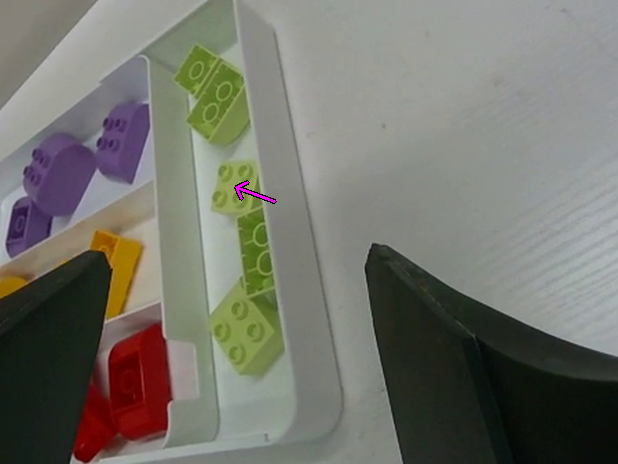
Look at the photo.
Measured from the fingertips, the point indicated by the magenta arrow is 17.1 cm away.
